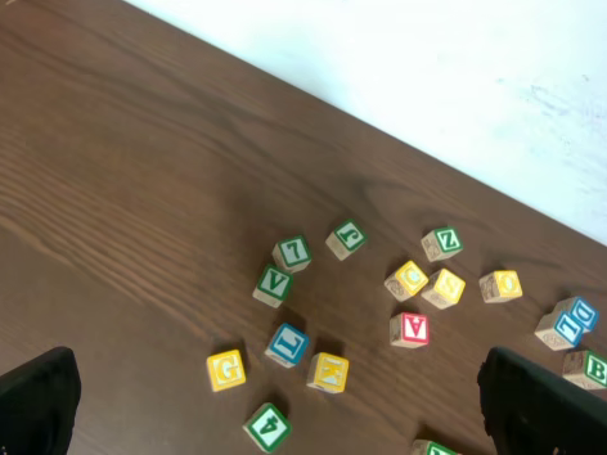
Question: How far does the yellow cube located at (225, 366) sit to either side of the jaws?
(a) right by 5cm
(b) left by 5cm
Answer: (b) left by 5cm

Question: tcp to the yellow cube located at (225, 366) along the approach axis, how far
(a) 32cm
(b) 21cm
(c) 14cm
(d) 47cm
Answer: (b) 21cm

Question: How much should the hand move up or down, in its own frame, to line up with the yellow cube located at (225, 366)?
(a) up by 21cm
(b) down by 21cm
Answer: (b) down by 21cm

